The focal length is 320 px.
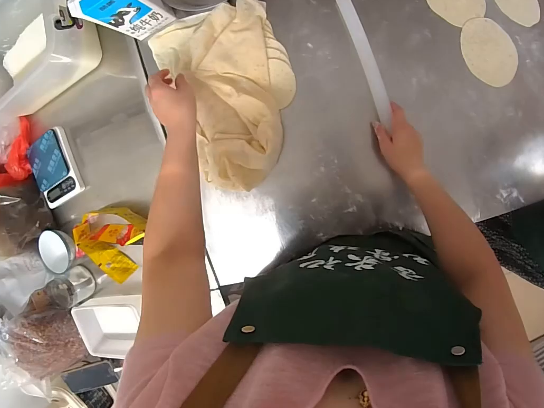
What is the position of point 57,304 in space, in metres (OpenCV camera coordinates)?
(-0.531, 0.248, 0.650)

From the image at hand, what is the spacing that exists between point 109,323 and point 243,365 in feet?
2.286

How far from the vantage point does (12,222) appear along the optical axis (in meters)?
0.604

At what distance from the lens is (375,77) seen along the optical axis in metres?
0.503

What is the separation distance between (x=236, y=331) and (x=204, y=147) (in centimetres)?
38.6

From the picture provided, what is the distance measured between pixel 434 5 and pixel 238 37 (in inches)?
14.86

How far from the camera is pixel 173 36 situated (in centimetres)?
54.9

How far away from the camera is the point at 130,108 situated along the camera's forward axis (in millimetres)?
615

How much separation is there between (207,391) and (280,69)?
499 millimetres

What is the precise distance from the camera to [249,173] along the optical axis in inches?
22.23

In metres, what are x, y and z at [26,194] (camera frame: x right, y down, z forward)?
(-0.616, -0.033, 0.647)

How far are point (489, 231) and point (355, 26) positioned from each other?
77.8 cm

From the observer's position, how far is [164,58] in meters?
0.569

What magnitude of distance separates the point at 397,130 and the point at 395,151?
4.0 centimetres

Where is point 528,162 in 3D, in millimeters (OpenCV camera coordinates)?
(526, -92, 500)

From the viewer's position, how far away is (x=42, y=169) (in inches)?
25.37

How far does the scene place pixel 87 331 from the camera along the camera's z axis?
68.9cm

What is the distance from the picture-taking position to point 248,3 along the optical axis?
1.632 ft
